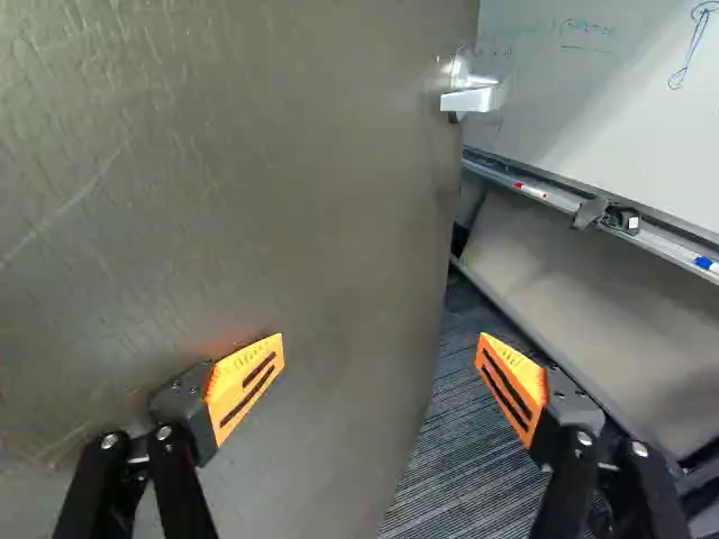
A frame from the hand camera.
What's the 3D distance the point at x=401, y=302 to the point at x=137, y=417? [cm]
Around 32.3 cm.

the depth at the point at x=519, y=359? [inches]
About 5.8 in from the camera.

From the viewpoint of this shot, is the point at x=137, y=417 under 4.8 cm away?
Nope.

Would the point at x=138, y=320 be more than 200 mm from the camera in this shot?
Nope.

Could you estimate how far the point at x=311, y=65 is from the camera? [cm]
Roughly 14.7 cm from the viewpoint.

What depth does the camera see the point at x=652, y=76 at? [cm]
I'd say 54.9 cm.

